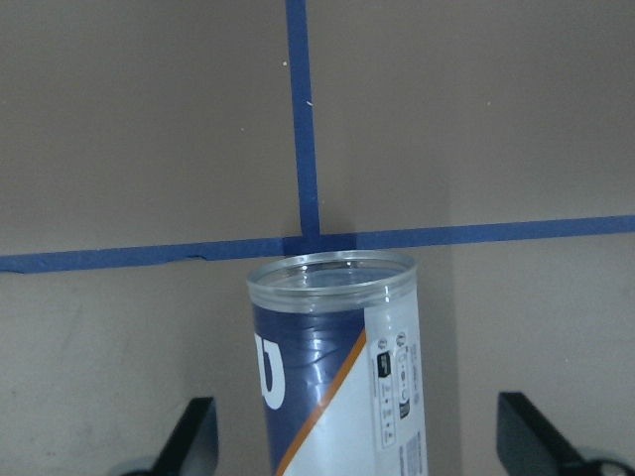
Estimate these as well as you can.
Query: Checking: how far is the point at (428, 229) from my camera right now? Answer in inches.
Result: 10
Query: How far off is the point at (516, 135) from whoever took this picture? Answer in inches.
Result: 10
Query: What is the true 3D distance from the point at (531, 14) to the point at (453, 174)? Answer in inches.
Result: 4
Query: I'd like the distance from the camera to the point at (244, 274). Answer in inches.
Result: 9
